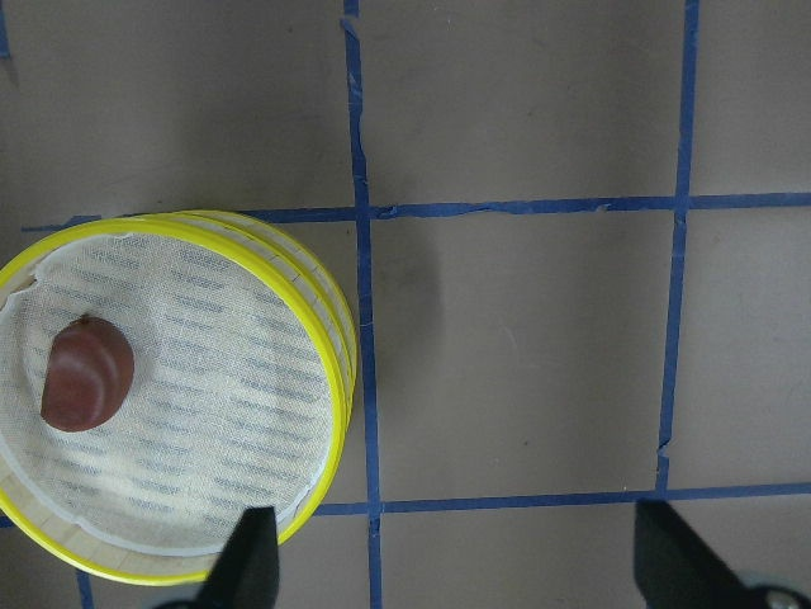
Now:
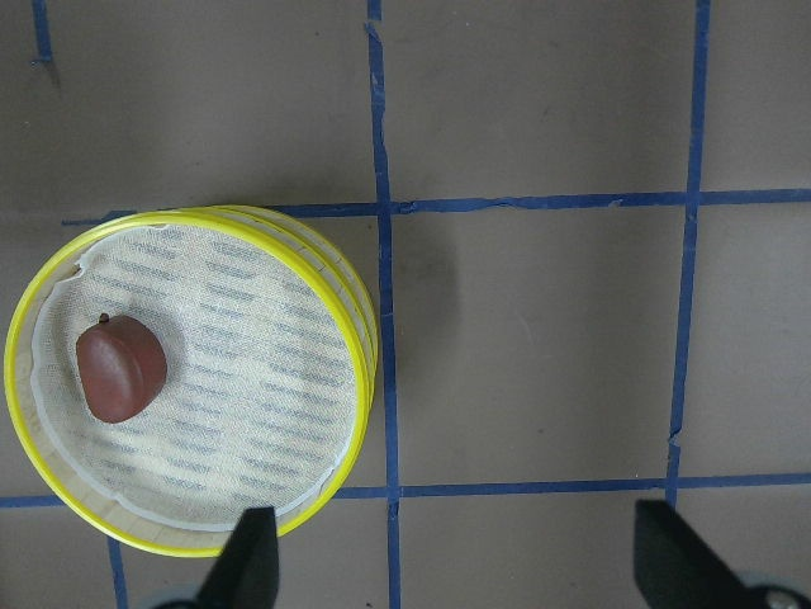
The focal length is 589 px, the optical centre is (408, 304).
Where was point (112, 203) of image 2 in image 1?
[74, 208]
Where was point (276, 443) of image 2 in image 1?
[249, 462]
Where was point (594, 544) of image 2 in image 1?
[582, 559]
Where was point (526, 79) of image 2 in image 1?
[510, 78]
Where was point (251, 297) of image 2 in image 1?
[220, 308]
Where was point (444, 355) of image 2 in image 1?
[426, 366]
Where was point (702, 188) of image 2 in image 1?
[691, 192]
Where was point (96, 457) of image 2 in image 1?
[57, 478]
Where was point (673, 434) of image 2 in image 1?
[662, 445]
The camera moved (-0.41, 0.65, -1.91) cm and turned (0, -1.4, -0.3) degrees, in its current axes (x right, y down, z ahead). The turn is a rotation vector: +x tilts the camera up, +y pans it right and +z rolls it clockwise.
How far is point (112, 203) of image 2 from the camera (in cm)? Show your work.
Same point in image 1: (74, 208)
Lens distortion: small
With the camera's turn undone = (74, 208) rotated by (0, 1.4, 0.3) degrees = (93, 208)
Shift in x = 93 - 112 = -19 px
Pixels from centre = 93 - 408 = -315 px
Depth = (focal length * move right - pixels from centre * move ahead) / shift = (589 * (-0.41) - (-315) * (-1.91)) / (-19) = (-241.49 - 601.65) / (-19) = -843.14 / (-19) = 44.4 cm
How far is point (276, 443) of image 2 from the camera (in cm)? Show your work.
Same point in image 1: (249, 462)
Lens distortion: small
With the camera's turn undone = (249, 462) rotated by (0, 1.4, 0.3) degrees = (264, 460)
Shift in y = 460 - 443 = 17 px
Pixels from centre = 460 - 304 = 156 px
Depth = (focal length * move down - pixels from centre * move ahead) / shift = (589 * 0.65 - 156 * (-1.91)) / 17 = (382.85 - (-297.96)) / 17 = 680.81 / 17 = 40.0 cm
